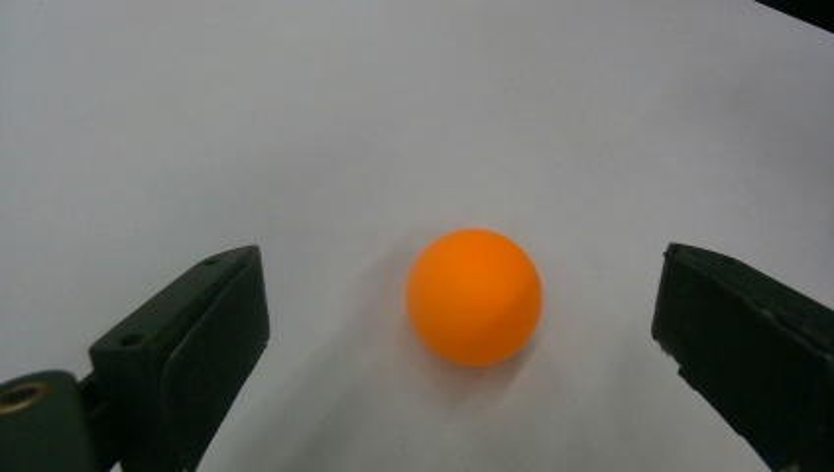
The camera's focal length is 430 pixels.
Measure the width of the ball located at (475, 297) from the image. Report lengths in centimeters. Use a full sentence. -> The breadth of the ball located at (475, 297) is about 3.7 centimeters.
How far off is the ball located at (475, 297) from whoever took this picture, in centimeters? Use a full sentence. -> Looking through the camera, the ball located at (475, 297) is about 11.0 centimeters away.
